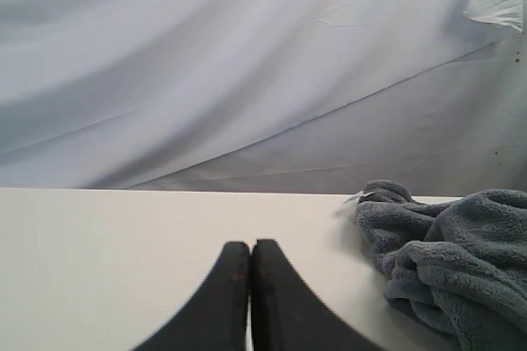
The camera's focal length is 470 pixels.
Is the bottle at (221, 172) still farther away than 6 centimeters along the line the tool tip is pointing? No bottle in this image.
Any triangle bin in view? No.
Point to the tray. Can't see any tray.
